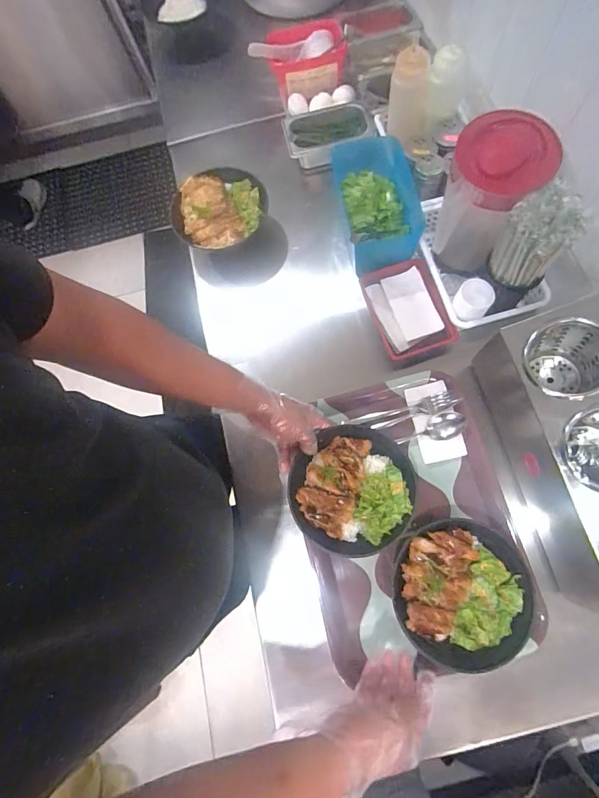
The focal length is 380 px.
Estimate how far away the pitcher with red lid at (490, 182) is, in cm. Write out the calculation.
Endpoints: (543, 119), (434, 256)
Physical size ~ 26.2 cm
Size in the image = sqrt((543 - 434)**2 + (256 - 119)**2) = 175 px
Depth = focal length * physical size / size in the image = 380 * 26.2 / 175 = 56.9 cm
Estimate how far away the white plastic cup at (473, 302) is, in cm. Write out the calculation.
Endpoints: (486, 280), (460, 320)
Physical size ~ 7.9 cm
Size in the image = sqrt((486 - 460)**2 + (320 - 280)**2) = 48 px
Depth = focal length * physical size / size in the image = 380 * 7.9 / 48 = 62.5 cm
